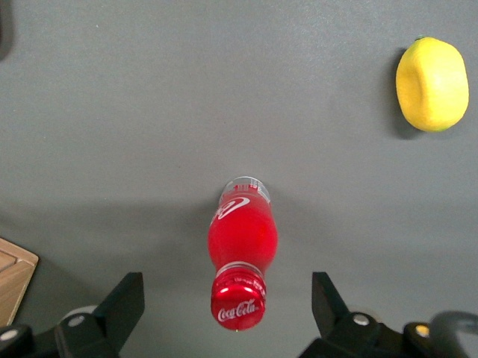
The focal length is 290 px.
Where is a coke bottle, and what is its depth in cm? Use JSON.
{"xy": [241, 253], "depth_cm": 16.5}
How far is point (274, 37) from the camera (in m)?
0.28
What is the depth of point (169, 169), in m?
0.31
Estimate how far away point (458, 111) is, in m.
0.25
